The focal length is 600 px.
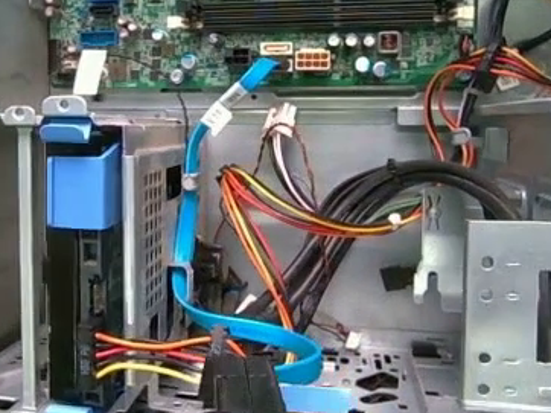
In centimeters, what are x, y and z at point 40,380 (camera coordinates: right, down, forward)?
(-9.1, 6.7, 22.9)

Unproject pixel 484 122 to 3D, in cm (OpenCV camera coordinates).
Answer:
(10.0, -4.1, 30.1)

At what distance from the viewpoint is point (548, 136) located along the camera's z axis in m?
0.23

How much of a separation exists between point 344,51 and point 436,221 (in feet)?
0.34

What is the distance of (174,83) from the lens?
342 mm

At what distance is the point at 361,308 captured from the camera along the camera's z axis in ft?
1.20

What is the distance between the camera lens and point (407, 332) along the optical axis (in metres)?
0.37

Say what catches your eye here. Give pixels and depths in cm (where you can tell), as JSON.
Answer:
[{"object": "blue cable", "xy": [187, 220]}, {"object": "disk", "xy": [79, 304], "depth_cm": 22.2}]

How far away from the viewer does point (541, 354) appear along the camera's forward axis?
0.650 feet

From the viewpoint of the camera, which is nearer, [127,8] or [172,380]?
[172,380]

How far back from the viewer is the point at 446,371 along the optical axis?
340mm

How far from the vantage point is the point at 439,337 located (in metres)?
0.36

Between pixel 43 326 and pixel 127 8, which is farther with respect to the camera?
pixel 127 8

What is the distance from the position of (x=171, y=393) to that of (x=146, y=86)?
0.561 ft

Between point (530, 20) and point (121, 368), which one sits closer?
point (121, 368)

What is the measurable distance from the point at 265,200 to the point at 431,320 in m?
0.14

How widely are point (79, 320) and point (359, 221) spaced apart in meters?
0.15

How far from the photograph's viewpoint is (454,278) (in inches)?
11.81
